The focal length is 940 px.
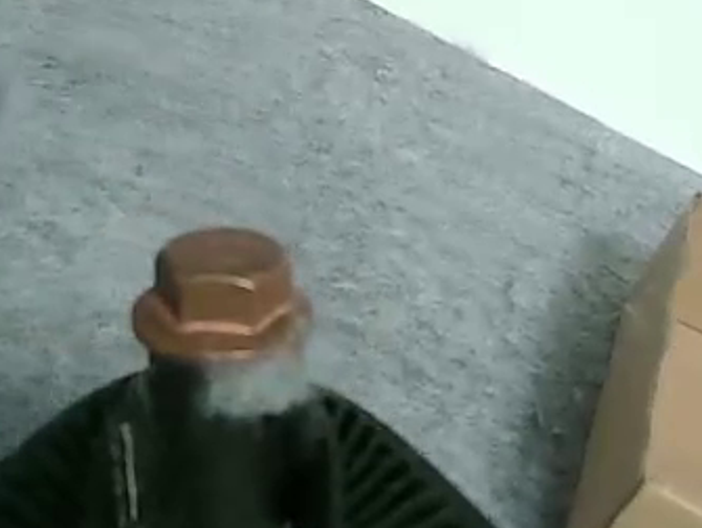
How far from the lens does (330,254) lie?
0.329 metres

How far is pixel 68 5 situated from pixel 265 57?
0.090 metres

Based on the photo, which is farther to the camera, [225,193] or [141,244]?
[225,193]

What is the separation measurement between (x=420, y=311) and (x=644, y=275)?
0.274 ft

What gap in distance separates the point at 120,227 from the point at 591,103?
261 mm

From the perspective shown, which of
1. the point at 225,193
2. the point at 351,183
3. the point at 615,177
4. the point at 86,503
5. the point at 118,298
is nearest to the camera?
the point at 86,503

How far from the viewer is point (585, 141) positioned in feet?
1.474

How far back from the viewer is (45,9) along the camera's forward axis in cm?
39.6

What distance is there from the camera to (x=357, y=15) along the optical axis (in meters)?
0.481

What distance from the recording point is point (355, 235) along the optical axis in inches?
13.46

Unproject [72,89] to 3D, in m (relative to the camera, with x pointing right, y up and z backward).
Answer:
(-0.108, 0.068, -0.357)

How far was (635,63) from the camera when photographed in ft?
1.480

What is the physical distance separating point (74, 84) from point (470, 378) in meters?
0.188

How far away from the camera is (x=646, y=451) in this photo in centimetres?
23.1

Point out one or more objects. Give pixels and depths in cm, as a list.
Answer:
- bolt [223, 292]: 10.4 cm

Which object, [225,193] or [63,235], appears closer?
[63,235]

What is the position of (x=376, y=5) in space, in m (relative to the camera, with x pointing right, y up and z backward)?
(0.013, 0.137, -0.497)

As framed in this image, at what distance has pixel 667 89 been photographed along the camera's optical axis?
1.475 ft
